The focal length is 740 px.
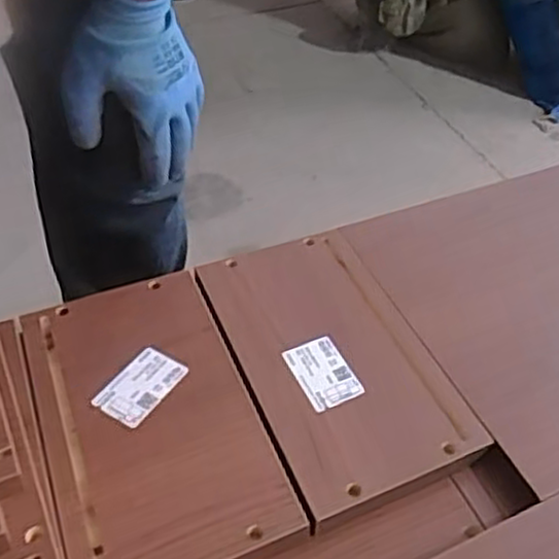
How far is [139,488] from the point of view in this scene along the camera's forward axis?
1.665 feet

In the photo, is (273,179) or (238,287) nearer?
(238,287)

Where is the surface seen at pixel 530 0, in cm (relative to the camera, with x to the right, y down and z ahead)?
(55.6, -61.6, 152.4)

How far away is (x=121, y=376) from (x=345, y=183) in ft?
2.987

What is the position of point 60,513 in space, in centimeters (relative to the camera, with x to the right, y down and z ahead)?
(-13.3, 14.1, 49.2)

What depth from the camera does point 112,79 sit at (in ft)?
1.888

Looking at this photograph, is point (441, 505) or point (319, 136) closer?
point (441, 505)

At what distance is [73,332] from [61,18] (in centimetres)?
25.5

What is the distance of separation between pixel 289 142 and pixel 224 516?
1066 millimetres

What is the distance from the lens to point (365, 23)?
1.727 meters

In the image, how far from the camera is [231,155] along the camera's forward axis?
53.99 inches

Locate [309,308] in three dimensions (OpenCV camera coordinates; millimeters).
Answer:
(25, 22, 613)

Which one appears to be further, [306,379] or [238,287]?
[238,287]

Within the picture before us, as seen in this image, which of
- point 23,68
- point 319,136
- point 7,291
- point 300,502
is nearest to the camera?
point 300,502

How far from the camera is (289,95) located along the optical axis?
164.2cm

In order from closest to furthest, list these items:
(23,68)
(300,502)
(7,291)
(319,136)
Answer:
1. (300,502)
2. (23,68)
3. (7,291)
4. (319,136)

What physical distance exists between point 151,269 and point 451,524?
1.399 feet

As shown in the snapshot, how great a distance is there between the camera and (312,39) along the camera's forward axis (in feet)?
5.971

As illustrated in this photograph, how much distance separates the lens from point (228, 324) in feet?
1.980

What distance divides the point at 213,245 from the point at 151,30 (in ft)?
2.283

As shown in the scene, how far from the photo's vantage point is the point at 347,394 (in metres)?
0.557

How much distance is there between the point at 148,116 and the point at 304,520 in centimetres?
32.4

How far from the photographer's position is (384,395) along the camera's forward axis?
552 mm
